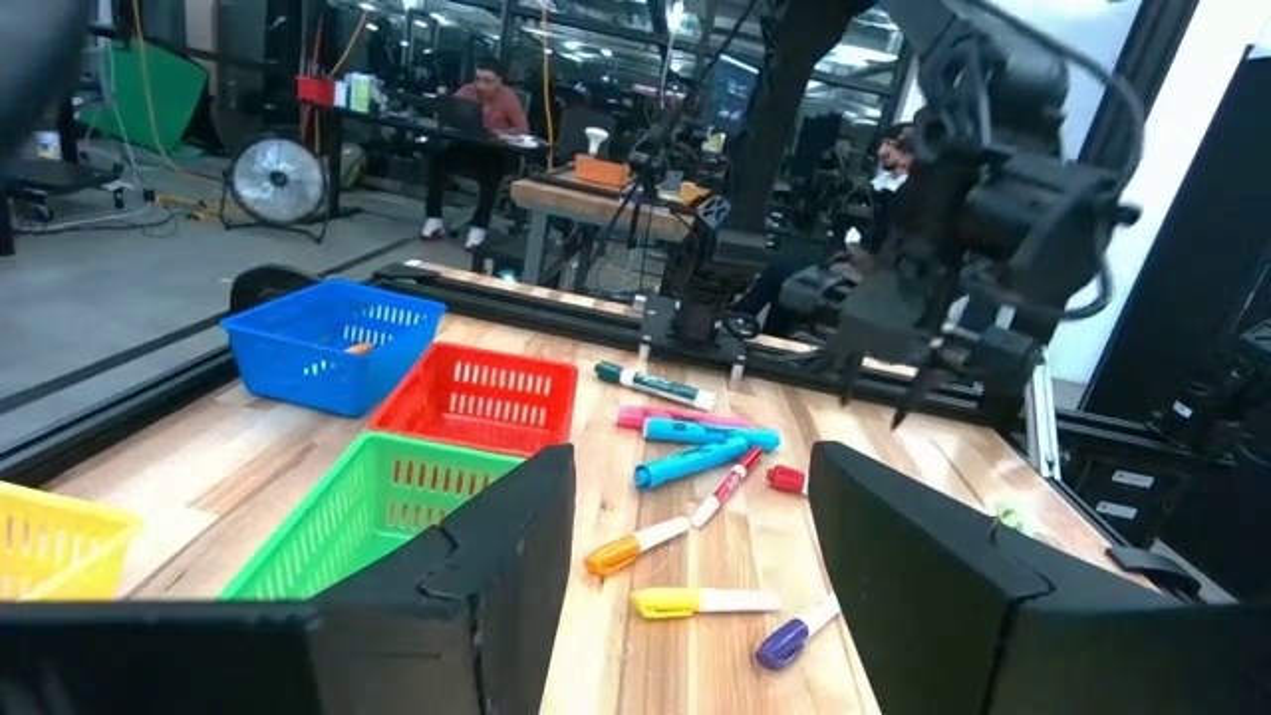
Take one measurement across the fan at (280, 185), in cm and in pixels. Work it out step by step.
True size ≈ 54.2 cm
Endpoints: (224, 177), (326, 193)
Size in pixels = √((326 − 224)² + (193 − 177)²) = 103 px
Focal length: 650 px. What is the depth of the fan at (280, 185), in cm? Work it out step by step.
Depth = focal length × true size / size in pixels = 650 × 54.2 / 103 = 342.0 cm
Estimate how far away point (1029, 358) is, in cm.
42.5
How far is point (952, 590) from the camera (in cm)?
6.7
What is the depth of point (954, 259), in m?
0.419
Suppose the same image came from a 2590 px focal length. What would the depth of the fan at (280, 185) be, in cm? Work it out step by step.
Depth = focal length × true size / size in pixels = 2590 × 54.2 / 103 = 1362.9 cm
